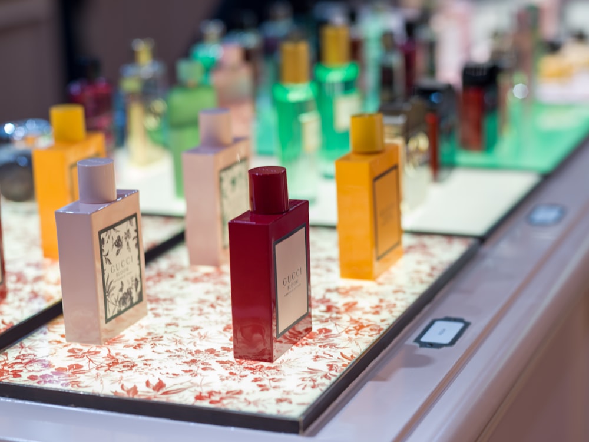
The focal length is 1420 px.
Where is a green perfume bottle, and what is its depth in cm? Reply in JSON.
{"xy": [297, 121], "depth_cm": 132.1}
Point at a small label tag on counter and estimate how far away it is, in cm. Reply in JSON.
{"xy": [442, 332], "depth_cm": 103.6}
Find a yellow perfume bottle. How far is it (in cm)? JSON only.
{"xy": [368, 201], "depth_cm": 108.9}
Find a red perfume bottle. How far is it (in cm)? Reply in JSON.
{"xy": [270, 269], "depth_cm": 94.7}
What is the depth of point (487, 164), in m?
1.475
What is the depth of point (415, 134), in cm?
129.2
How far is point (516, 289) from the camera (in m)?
1.109
